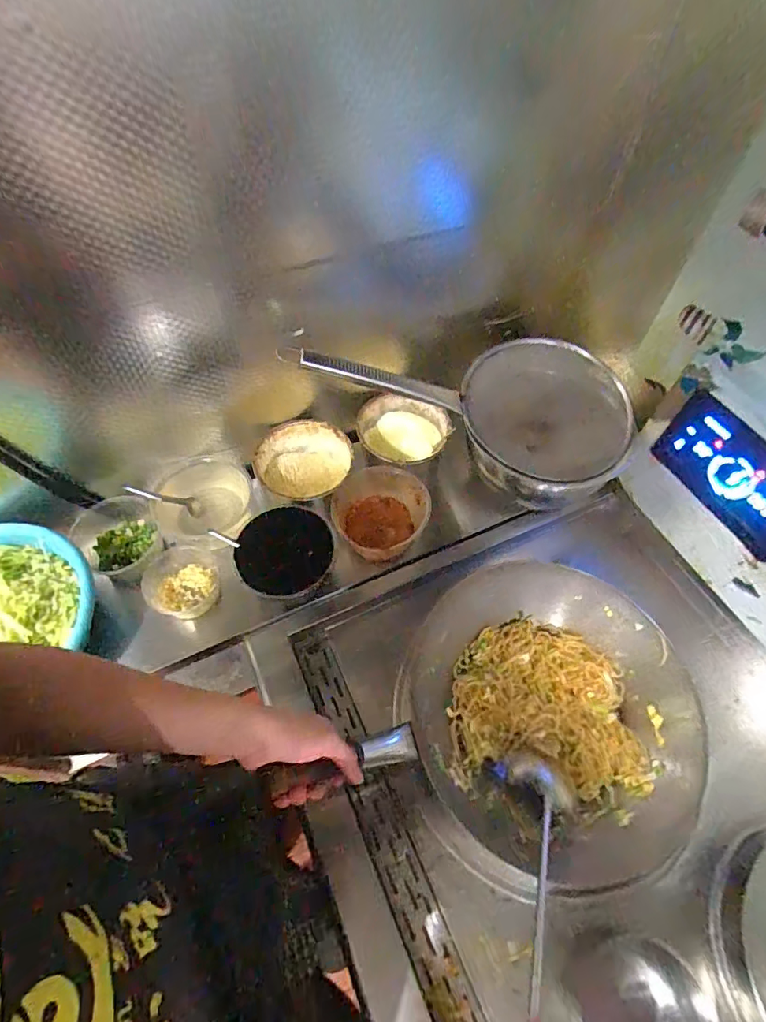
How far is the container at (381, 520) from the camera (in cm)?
88.3
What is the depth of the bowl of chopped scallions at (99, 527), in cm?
84.2
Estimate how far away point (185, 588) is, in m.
0.787
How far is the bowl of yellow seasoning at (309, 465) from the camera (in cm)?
91.2
